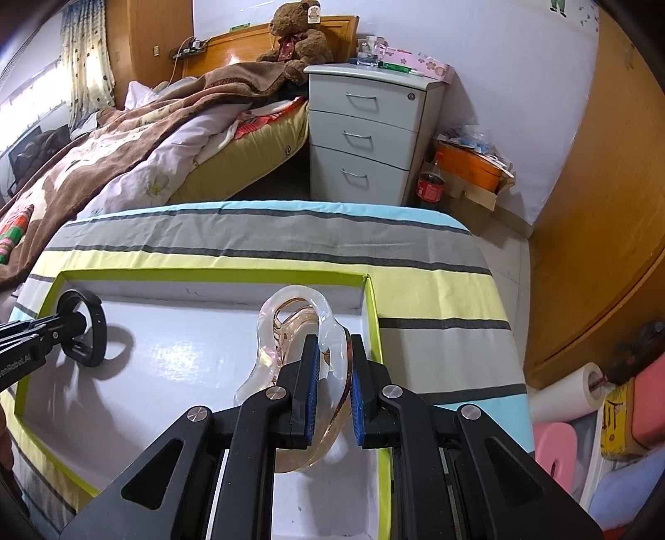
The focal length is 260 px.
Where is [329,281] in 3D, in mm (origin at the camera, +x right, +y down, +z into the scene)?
(-1, 1, 147)

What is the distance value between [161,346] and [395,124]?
31.11 inches

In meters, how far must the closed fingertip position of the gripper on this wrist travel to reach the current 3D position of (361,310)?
0.041

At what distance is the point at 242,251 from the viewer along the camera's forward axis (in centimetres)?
19.8

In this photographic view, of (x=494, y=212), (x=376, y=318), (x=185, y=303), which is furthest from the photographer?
(x=494, y=212)

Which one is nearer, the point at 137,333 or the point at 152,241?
the point at 137,333

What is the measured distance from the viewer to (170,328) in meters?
0.149

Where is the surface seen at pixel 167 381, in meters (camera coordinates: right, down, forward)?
(-0.102, 0.064, 0.127)

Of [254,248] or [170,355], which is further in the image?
[254,248]

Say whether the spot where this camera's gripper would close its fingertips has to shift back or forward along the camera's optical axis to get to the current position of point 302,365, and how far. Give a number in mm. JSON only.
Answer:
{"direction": "back", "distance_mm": 37}

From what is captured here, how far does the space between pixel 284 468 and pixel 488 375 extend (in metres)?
0.137

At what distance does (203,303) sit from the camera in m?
0.162

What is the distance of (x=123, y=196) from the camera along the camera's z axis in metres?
0.382

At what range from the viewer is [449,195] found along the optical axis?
2.963 feet

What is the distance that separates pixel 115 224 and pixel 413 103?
74.9cm

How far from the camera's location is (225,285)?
0.152 metres

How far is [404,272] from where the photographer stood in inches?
7.48

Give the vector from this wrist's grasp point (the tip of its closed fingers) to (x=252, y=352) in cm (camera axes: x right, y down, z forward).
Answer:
(-4.8, 0.8, 1.6)

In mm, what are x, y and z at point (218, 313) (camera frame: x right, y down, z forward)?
(-75, 23, 159)

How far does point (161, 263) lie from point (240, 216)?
85mm

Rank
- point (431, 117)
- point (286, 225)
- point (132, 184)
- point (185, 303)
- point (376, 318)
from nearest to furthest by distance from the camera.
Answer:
point (376, 318), point (185, 303), point (286, 225), point (132, 184), point (431, 117)

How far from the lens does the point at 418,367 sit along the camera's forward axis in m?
0.144

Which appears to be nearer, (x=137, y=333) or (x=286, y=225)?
(x=137, y=333)

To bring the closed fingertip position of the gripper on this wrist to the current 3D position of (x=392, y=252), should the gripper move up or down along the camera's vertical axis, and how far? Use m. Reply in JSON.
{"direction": "up", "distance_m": 0.058}

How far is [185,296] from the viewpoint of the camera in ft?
0.519

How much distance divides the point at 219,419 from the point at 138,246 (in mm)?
217

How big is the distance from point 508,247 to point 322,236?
111.3cm
